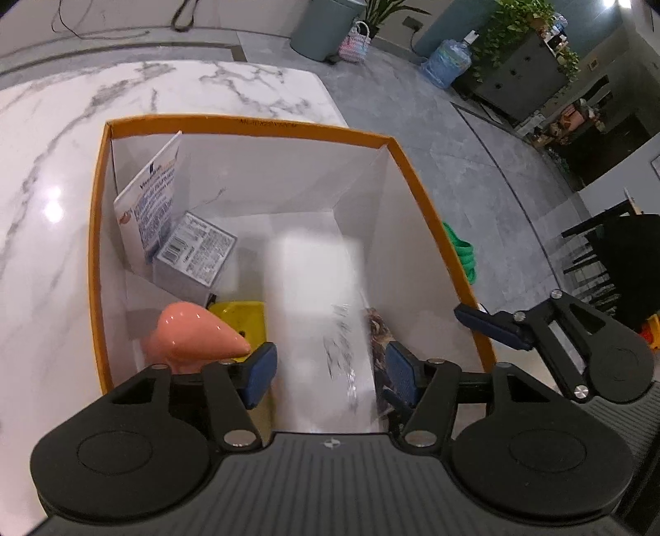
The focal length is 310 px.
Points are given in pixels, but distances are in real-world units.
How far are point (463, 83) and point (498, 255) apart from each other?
1.733 meters

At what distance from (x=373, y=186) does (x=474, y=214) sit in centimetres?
127.0

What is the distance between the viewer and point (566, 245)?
6.623 ft

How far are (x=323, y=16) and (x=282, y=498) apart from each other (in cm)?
164.9

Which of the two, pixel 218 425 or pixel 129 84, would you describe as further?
pixel 129 84

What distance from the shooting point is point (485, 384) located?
0.083 m

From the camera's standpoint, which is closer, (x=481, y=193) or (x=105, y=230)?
(x=105, y=230)

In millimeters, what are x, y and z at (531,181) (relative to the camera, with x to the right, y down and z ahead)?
(1722, -807, 2142)

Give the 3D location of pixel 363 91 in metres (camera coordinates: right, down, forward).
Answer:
(0.166, -0.928, 1.353)

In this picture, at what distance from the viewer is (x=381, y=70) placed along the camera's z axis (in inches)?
63.05

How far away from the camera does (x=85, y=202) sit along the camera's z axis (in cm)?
20.1

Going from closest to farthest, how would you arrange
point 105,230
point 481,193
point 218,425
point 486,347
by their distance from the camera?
point 218,425 → point 105,230 → point 486,347 → point 481,193

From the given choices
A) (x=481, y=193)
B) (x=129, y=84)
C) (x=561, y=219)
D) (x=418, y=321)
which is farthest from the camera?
(x=561, y=219)

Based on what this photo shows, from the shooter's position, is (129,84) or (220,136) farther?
(129,84)

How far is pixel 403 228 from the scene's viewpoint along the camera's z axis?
24.2cm

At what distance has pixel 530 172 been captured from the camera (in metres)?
2.236

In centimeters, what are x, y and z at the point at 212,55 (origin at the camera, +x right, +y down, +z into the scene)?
(-49.7, -92.7, 98.2)

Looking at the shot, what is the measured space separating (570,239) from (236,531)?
3.070 metres

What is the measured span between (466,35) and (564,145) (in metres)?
3.049

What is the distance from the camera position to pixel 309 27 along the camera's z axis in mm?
1152

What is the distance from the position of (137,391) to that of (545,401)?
117 mm

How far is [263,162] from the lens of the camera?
0.202 m

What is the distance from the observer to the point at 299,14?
116.0cm
